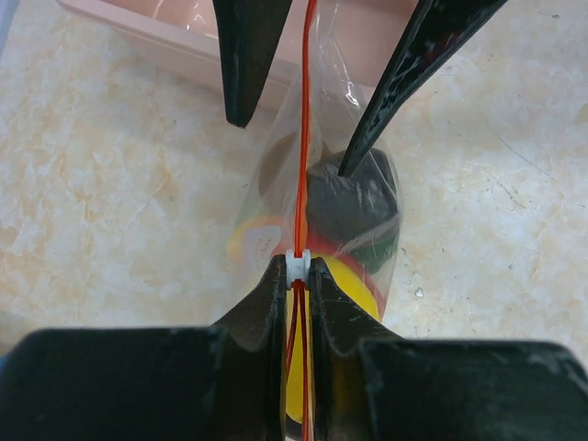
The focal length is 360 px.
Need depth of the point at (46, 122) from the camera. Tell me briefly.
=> Along the camera's viewing axis, the point at (46, 122) is 416 millimetres out.
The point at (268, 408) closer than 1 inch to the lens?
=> No
